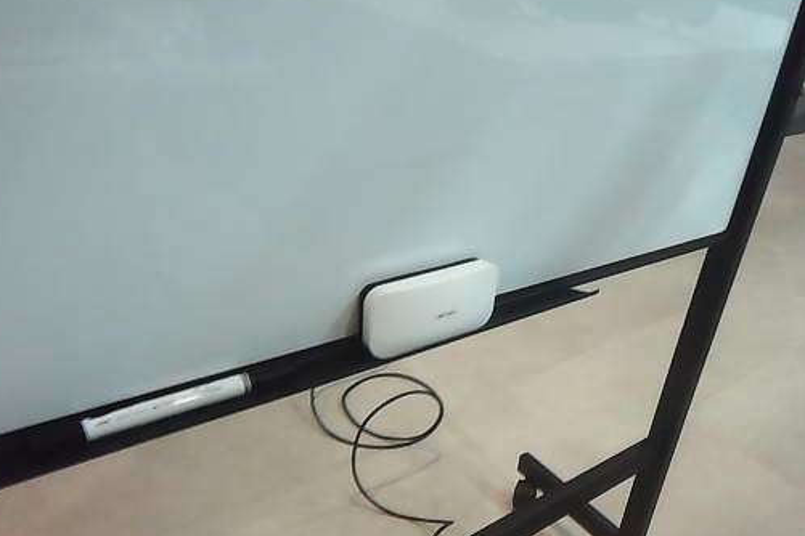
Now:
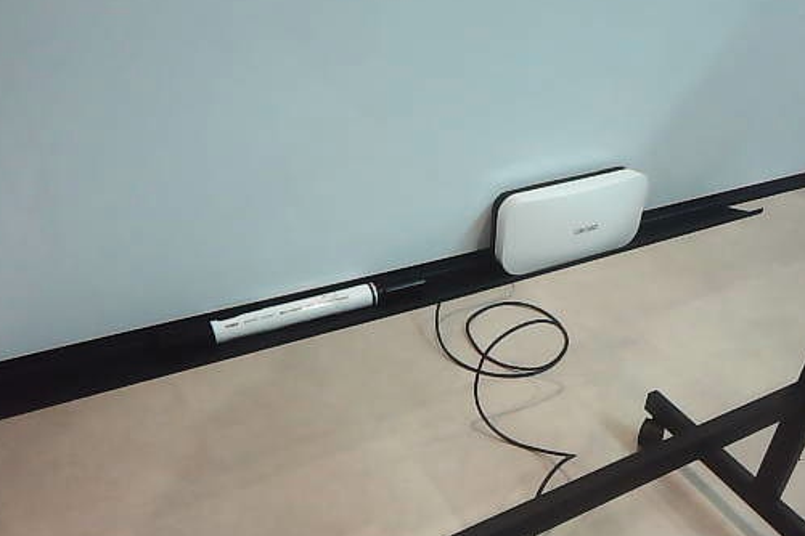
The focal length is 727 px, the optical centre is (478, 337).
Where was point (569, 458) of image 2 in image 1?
[448, 524]
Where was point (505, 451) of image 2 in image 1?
[384, 523]
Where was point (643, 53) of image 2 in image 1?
[485, 163]
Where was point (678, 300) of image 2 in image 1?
[544, 365]
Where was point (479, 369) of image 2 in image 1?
[356, 442]
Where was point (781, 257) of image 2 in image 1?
[633, 321]
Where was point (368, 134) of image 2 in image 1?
[239, 238]
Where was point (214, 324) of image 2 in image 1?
[85, 423]
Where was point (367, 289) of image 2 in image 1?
[239, 379]
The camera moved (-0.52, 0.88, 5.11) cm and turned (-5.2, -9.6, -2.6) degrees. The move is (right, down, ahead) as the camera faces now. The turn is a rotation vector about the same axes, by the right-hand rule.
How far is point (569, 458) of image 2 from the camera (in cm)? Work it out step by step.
Same point in image 1: (448, 524)
Lens distortion: small
Corrected for the turn = (448, 524) rotated by (5.2, 9.6, 2.6) degrees = (563, 457)
Shift in x = 563 − 569 = -6 px, too small to triangulate
Depth by eye ≈ 132.2 cm
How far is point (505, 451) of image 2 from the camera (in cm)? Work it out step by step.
Same point in image 1: (384, 523)
Lens distortion: small
Corrected for the turn = (384, 523) rotated by (5.2, 9.6, 2.6) degrees = (500, 451)
Shift in x = 500 − 505 = -5 px, too small to triangulate
Depth by eye ≈ 132.6 cm
